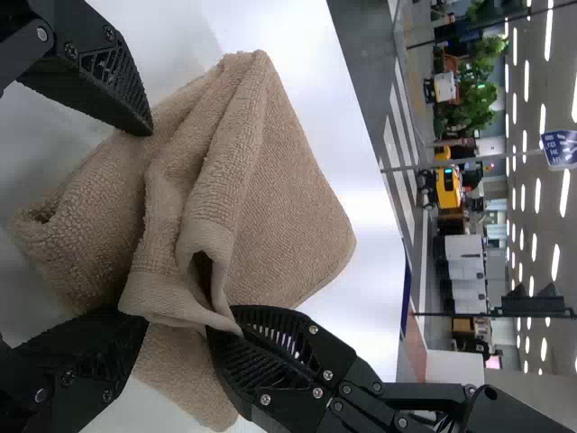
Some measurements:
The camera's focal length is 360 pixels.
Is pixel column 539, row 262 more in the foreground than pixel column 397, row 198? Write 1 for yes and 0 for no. 0
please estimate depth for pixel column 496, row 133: 9.10 m.
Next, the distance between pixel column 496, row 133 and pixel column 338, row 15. 7.59 m.
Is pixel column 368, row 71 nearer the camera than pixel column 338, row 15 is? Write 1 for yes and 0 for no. 0
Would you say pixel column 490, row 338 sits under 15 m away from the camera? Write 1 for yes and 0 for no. 1
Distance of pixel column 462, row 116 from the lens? 8.87 m.
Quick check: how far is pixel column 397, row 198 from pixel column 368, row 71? 1.81 m.
